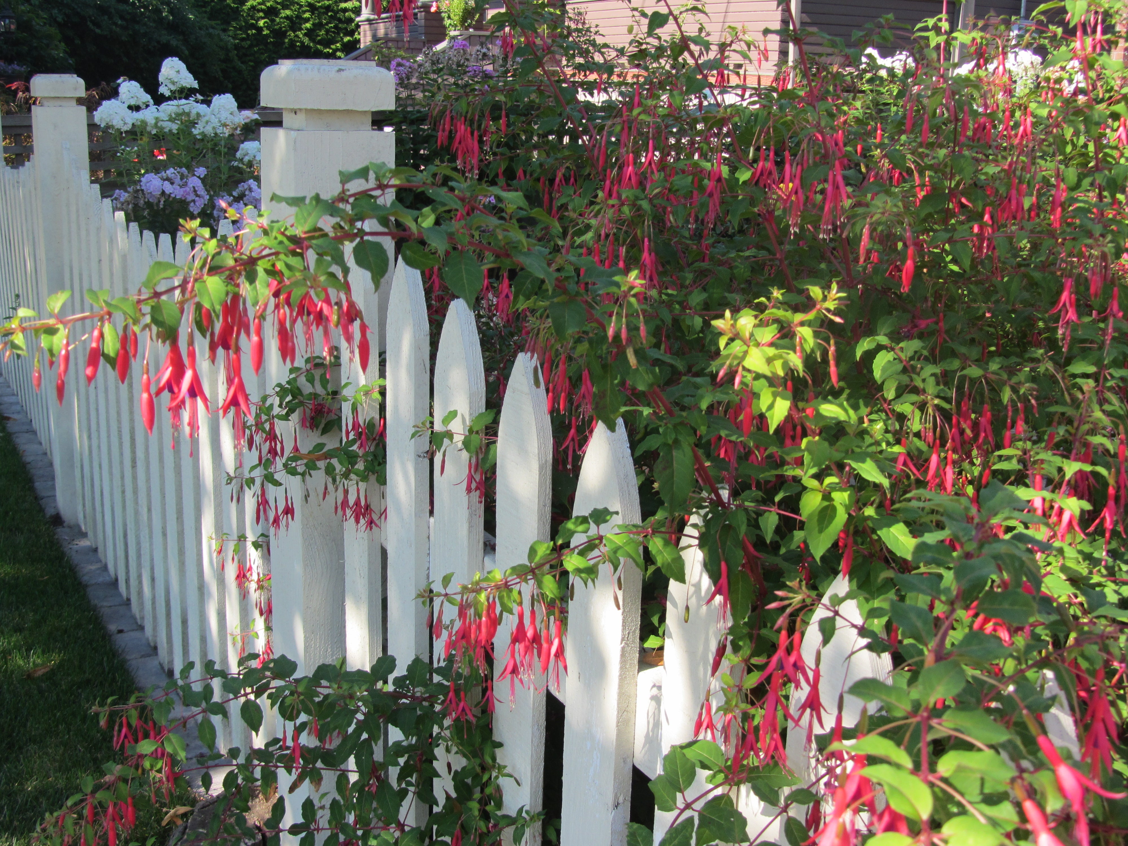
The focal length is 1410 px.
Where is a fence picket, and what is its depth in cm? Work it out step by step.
Pixel: (368, 492)
Edge pixels: (365, 668), (381, 238)
Span in the image = sqrt((381 - 365)^2 + (668 - 238)^2) = 430 px
Actual span: about 55.3 cm
Depth = focal length * actual span / span in the image = 1410 * 55.3 / 430 = 181.3 cm
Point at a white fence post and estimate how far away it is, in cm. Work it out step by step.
Pixel: (307, 173)
Edge pixels: (307, 669), (325, 60)
Span in the image = sqrt((325 - 307)^2 + (669 - 60)^2) = 609 px
Actual span: about 76.4 cm
Depth = focal length * actual span / span in the image = 1410 * 76.4 / 609 = 176.9 cm
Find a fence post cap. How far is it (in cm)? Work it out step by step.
Pixel: (327, 86)
Edge pixels: (260, 83), (395, 88)
Span in the image = sqrt((395 - 260)^2 + (88 - 83)^2) = 135 px
Actual span: about 16.6 cm
Depth = focal length * actual span / span in the image = 1410 * 16.6 / 135 = 173.4 cm
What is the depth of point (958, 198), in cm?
163.5
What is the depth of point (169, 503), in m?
2.346
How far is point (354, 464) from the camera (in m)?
1.776
